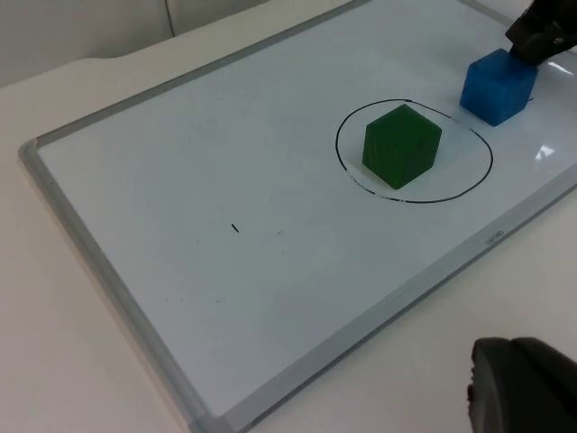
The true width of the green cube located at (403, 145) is seven centimetres.
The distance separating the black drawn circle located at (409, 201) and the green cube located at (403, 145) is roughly five centimetres.
